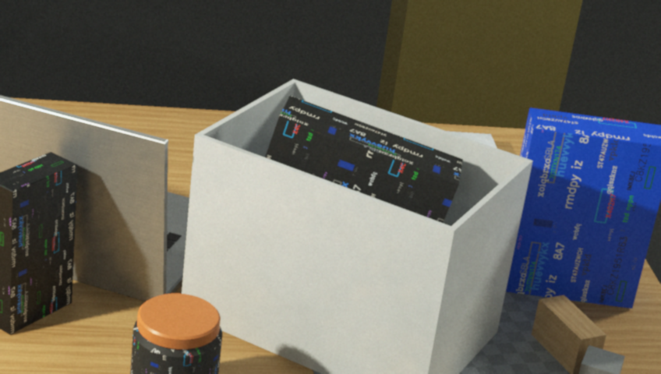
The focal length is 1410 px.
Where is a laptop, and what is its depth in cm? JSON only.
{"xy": [108, 197], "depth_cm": 151.8}
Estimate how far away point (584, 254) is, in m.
1.66
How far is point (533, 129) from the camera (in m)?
1.59
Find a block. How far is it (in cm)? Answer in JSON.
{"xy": [565, 331], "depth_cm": 155.4}
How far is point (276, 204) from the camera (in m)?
1.45
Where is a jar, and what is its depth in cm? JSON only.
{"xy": [176, 336], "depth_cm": 135.2}
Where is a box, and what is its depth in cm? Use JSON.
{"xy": [365, 159], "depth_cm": 146.8}
